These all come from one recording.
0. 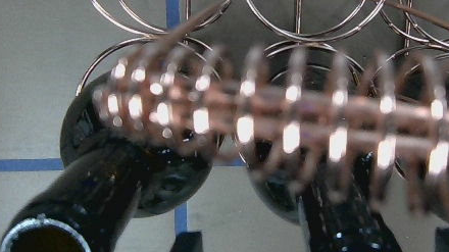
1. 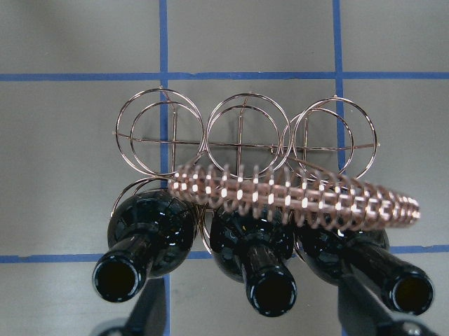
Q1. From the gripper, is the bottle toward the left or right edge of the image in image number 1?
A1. Left.

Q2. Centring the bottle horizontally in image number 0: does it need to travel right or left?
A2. Right.

